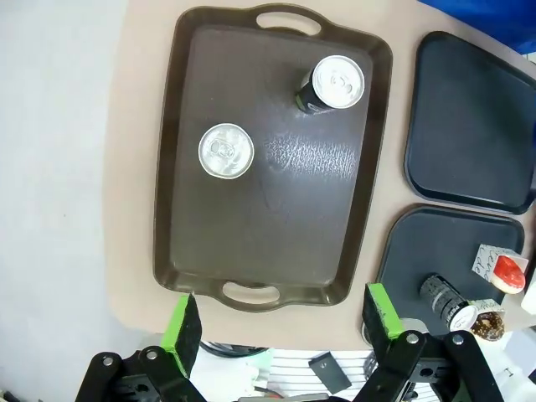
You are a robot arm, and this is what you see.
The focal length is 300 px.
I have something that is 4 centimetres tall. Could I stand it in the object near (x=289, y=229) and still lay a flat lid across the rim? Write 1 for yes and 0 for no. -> 0
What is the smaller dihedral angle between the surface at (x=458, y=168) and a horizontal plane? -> 0 deg
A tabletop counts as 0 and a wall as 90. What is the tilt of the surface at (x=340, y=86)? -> 3 deg
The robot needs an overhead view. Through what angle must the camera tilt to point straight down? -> 14 deg
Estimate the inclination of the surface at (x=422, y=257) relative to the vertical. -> 89 deg
